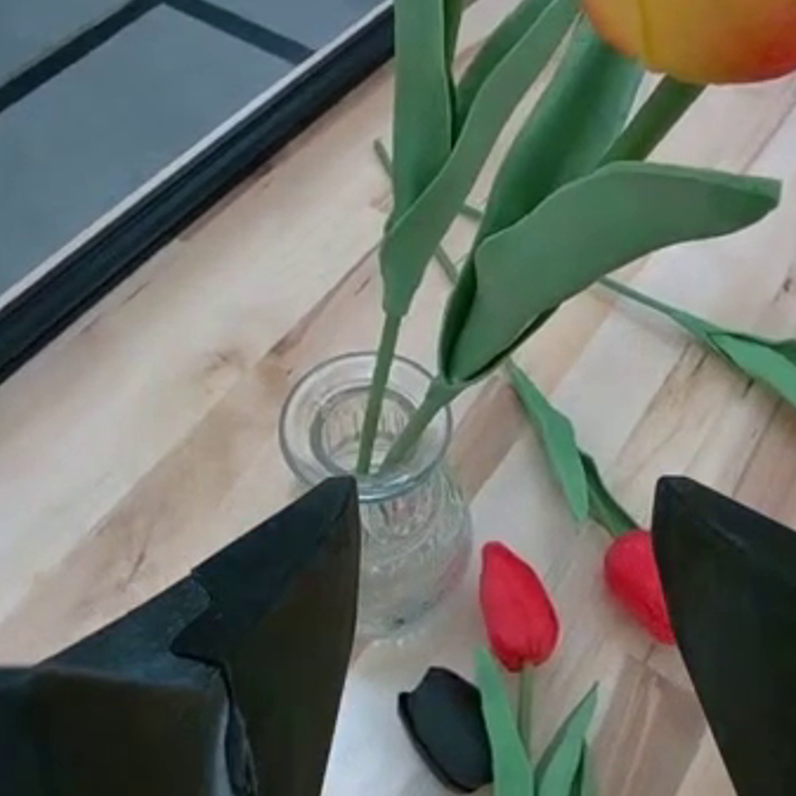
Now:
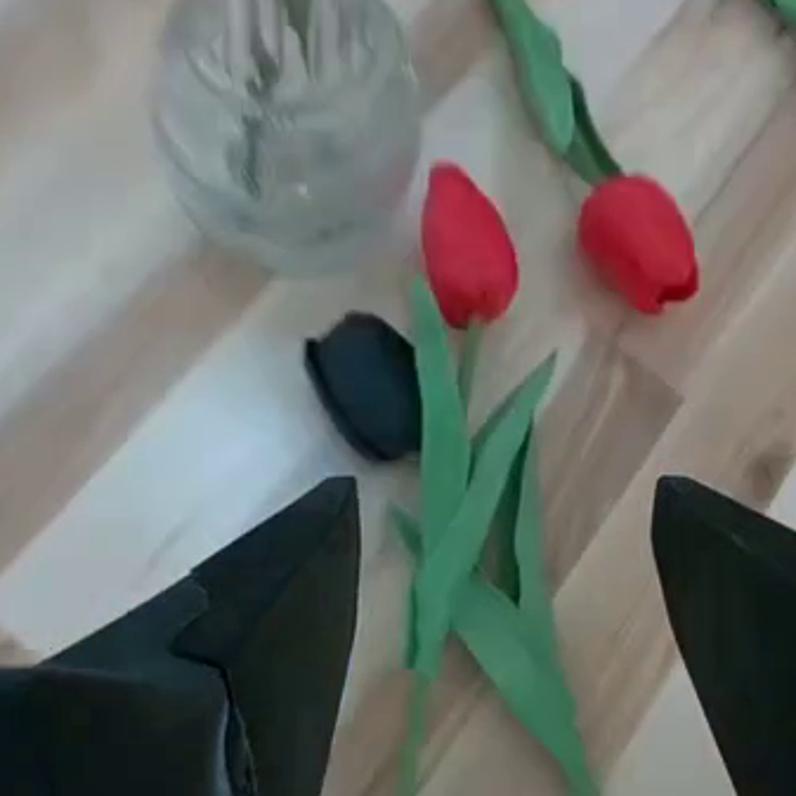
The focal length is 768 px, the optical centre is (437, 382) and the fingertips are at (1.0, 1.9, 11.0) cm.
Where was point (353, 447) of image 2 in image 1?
[441, 783]
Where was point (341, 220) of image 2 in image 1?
[420, 597]
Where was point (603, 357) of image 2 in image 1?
[639, 680]
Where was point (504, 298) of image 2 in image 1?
[547, 647]
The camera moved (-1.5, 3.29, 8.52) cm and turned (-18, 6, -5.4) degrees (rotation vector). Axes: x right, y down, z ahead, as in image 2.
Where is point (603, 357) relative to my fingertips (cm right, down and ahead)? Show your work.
In image 1: (639, 680)
Lens distortion: small
Without the rotation = (639, 680) rotated by (18, -6, 5.4) degrees = (528, 434)
Parallax in y = 434 − 357 = 77 px
Pixels from centre = 434 − 382 = 52 px
Depth = (focal length × move down − pixels from centre × move ahead) / parallax = (768 × 3.29 − 52 × 8.52) / 77 = (2526.72 − 443.04) / 77 = 2083.68 / 77 = 27.1 cm
Right of the camera = (x − centre x) × depth / focal length = (603 − 437) × 27.1 / 768 = 5.9 cm
Down from the camera = (y − centre y) × depth / focal length = (357 − 382) × 27.1 / 768 = -0.9 cm
Offset = (right, down, depth) − fingertips = (5.9, -0.9, 27.1) − (1.0, 1.9, 11.0) = (4.9, -2.8, 16.1) cm
Would the fingertips close on that exact spot? no
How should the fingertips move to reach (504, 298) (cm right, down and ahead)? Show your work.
In image 1: (547, 647)
Lens distortion: small
Without the rotation = (547, 647) rotated by (18, -6, 5.4) degrees = (449, 400)
Parallax in y = 400 − 298 = 102 px
Pixels from centre = 400 − 382 = 18 px
Depth = (focal length × move down − pixels from centre × move ahead) / parallax = (768 × 3.29 − 18 × 8.52) / 102 = (2526.72 − 153.36) / 102 = 2373.36 / 102 = 23.3 cm
Right of the camera = (x − centre x) × depth / focal length = (504 − 437) × 23.3 / 768 = 2.0 cm
Down from the camera = (y − centre y) × depth / focal length = (298 − 382) × 23.3 / 768 = -2.5 cm
Offset = (right, down, depth) − fingertips = (2.0, -2.5, 23.3) − (1.0, 1.9, 11.0) = (1.0, -4.4, 12.3) cm
Would the fingertips close on that exact spot? no
